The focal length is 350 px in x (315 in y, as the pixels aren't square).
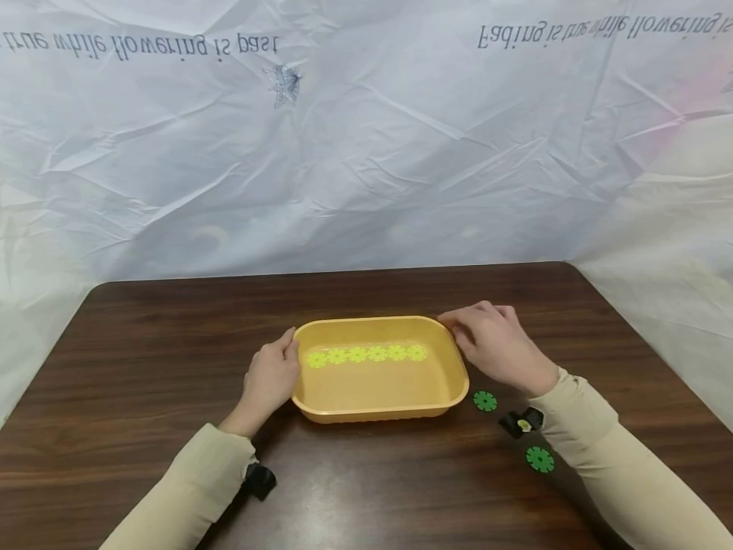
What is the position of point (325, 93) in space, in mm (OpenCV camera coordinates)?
(-54, -264, 458)

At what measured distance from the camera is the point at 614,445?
0.377 metres

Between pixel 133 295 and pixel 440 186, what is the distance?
61.2cm

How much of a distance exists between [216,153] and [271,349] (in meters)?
0.306

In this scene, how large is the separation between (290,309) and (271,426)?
0.762 ft

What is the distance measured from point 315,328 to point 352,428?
0.571 ft

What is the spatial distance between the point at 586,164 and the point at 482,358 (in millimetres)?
399

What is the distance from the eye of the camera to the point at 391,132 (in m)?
0.493

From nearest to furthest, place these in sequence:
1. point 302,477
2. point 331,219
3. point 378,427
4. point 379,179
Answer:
point 302,477 → point 378,427 → point 379,179 → point 331,219

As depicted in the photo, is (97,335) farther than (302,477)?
Yes

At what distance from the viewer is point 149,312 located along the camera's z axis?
619 mm

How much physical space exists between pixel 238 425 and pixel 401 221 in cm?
43.5

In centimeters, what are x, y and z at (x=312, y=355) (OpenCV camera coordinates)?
(-8.7, 14.5, 56.6)

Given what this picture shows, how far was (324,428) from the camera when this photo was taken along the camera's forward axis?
0.487 metres

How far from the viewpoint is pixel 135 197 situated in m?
0.508

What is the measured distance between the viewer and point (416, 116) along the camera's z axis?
477 millimetres

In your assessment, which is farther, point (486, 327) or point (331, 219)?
point (331, 219)

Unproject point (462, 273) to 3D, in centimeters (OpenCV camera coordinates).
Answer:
(20.4, -0.3, 77.3)

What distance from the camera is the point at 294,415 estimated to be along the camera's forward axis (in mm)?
500

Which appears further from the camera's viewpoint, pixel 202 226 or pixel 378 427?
pixel 202 226

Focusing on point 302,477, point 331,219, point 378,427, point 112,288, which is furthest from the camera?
point 112,288

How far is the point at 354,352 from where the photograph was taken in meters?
0.581

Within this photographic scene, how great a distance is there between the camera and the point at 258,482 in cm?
41.3
